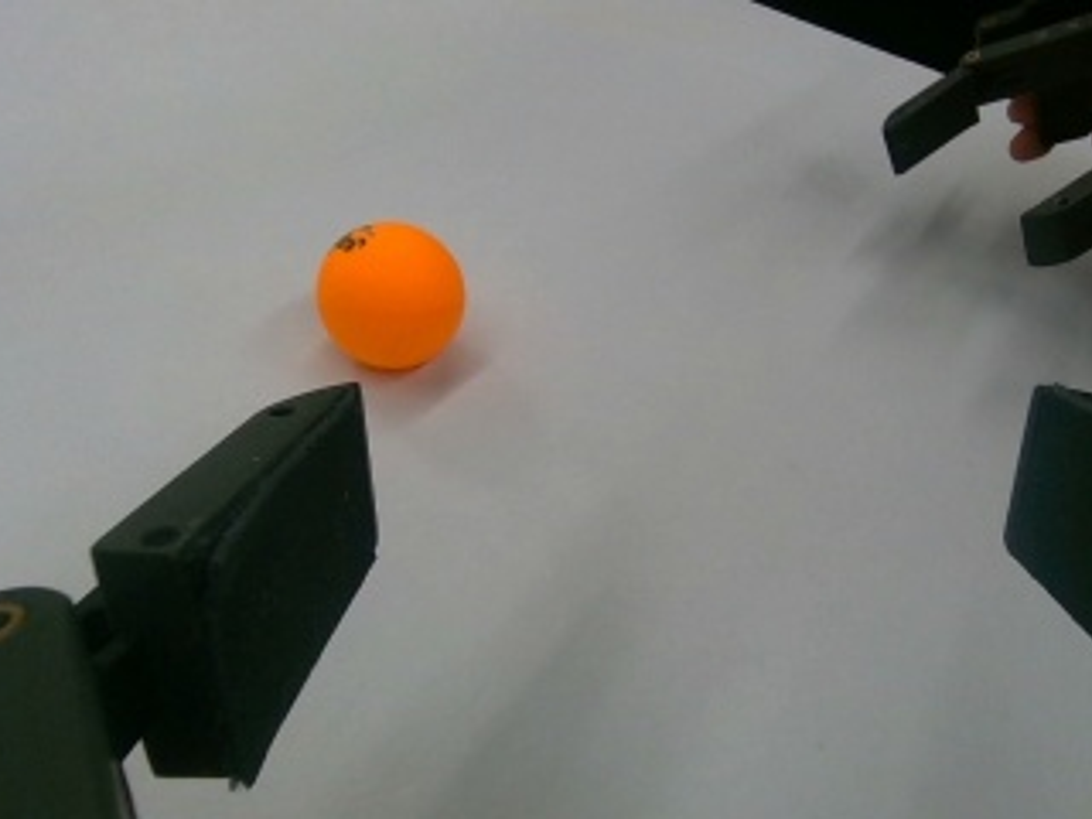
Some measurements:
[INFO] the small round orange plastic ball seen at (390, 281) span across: 3.7 cm
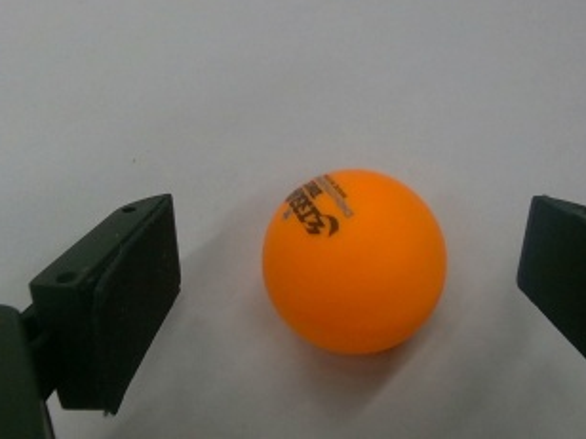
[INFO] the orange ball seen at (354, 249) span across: 3.7 cm
